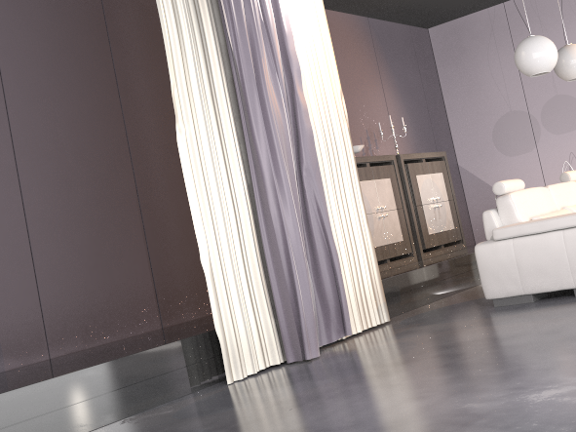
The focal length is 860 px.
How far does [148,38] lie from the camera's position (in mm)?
6567

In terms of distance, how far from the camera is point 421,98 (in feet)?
33.4

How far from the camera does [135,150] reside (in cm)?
624

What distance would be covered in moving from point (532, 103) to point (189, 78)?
605 cm

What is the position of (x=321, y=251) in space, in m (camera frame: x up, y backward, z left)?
(-0.23, -5.64, -0.21)

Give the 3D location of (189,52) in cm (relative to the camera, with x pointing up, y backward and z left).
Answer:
(98, -511, 59)

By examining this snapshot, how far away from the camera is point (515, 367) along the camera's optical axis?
12.3 feet

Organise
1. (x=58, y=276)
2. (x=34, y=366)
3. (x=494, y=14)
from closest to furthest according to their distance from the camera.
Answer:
(x=34, y=366)
(x=58, y=276)
(x=494, y=14)

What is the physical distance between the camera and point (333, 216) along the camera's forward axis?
19.9 feet

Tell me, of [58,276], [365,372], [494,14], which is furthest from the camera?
[494,14]

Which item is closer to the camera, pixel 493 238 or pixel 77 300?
pixel 77 300

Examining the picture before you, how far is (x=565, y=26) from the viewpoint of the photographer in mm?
9725

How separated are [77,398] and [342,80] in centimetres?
535

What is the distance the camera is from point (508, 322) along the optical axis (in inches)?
204

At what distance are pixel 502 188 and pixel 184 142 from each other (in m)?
2.57

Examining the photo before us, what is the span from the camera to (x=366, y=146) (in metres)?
8.94

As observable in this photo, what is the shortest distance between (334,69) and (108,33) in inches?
66.7

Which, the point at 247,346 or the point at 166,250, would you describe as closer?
the point at 247,346

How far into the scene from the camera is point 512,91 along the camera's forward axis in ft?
33.3

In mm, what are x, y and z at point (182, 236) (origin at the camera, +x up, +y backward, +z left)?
(-152, -6481, 792)

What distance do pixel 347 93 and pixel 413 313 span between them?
2.93 metres

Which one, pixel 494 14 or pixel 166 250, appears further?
pixel 494 14

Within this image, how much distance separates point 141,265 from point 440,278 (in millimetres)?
2729
